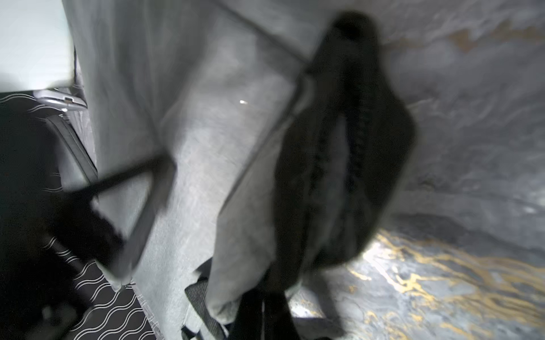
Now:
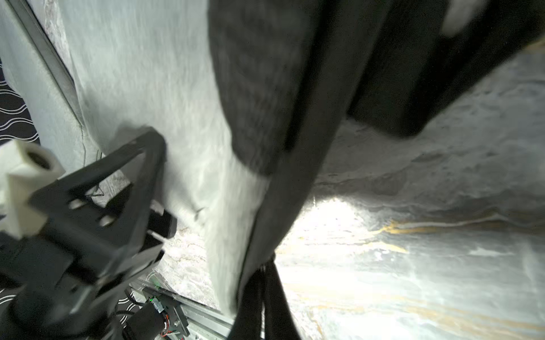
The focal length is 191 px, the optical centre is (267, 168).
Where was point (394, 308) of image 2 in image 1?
out of view
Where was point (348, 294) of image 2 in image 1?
out of view
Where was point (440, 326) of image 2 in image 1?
out of view
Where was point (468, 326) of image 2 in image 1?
out of view
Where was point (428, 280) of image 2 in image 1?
out of view
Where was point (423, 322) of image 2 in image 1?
out of view
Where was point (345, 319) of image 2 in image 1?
out of view
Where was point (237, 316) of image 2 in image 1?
on the gripper
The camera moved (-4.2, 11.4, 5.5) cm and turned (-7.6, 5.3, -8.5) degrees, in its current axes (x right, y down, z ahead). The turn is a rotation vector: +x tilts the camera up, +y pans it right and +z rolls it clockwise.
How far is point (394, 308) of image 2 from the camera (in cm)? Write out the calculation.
Match in image 1: out of view, so can't triangulate
Depth ≈ 11.6 cm
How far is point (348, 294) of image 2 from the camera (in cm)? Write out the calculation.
Match in image 1: out of view, so can't triangulate
Depth ≈ 13.2 cm
